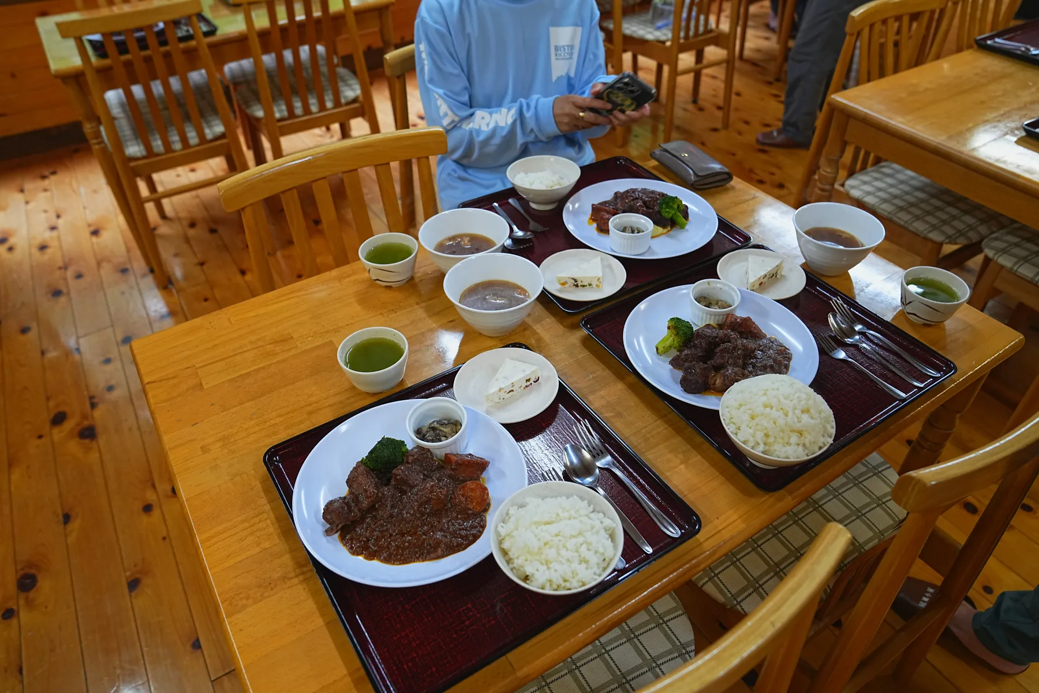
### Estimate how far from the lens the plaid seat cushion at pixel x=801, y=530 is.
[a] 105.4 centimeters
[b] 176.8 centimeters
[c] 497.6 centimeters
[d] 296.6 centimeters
a

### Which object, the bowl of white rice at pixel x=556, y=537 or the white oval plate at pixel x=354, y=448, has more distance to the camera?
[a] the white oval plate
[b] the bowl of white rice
a

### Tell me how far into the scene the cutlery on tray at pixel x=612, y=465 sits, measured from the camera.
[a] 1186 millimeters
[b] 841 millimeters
b

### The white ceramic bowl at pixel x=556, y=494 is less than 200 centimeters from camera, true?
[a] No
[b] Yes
b

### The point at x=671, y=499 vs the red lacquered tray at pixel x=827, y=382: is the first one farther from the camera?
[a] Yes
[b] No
b

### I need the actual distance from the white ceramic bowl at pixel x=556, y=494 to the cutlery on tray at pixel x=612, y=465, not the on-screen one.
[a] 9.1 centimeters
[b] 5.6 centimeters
a

